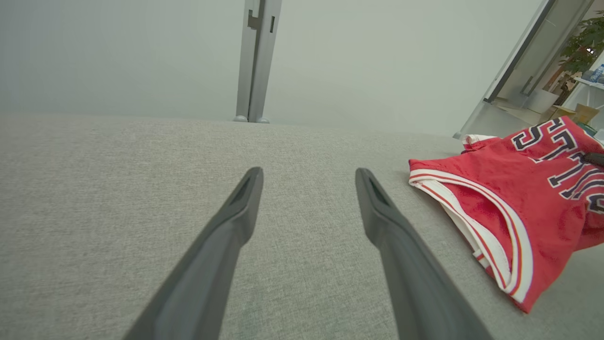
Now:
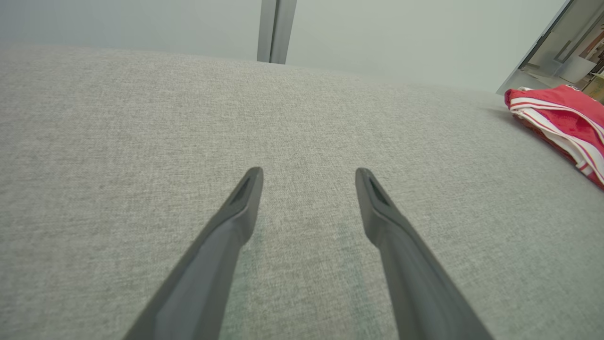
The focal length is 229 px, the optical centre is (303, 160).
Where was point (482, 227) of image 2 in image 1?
hidden
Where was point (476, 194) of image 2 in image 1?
hidden
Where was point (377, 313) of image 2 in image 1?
out of view
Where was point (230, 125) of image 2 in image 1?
[195, 204]
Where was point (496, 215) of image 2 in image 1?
hidden
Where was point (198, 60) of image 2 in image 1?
[175, 138]
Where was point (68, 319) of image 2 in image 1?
out of view
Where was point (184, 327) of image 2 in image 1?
on the gripper
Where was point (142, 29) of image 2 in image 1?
[131, 97]
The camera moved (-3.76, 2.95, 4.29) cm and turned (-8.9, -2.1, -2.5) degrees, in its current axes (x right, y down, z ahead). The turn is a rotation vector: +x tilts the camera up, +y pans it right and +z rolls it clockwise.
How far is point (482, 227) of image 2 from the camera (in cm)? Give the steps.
In image 1: hidden, so can't triangulate
Depth ≈ 15.4 cm
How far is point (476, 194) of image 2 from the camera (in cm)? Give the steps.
In image 1: hidden, so can't triangulate
Depth ≈ 17.7 cm
